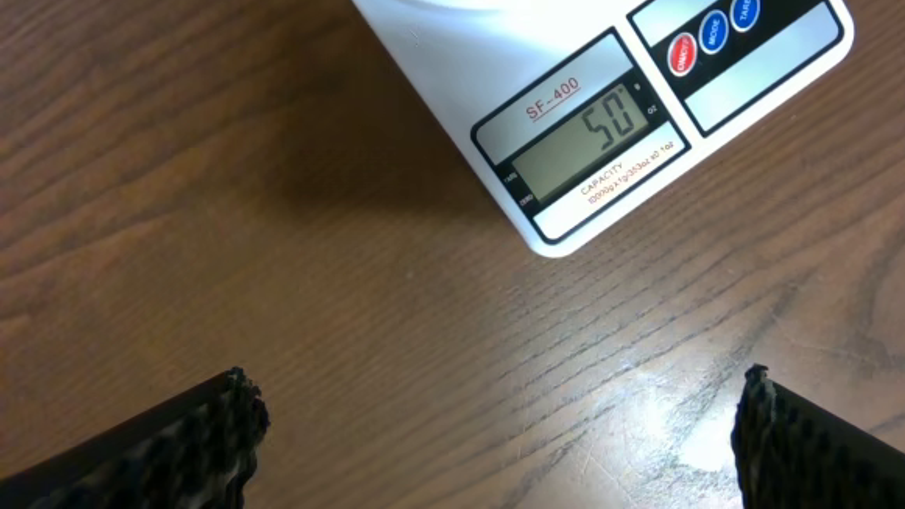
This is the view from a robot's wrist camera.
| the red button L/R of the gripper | right |
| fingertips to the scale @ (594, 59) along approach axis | 12.8 cm |
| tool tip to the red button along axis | 13.1 cm |
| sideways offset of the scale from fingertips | 3.5 cm right |
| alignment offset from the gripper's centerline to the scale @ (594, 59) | 3.5 cm right and 4.6 cm up |
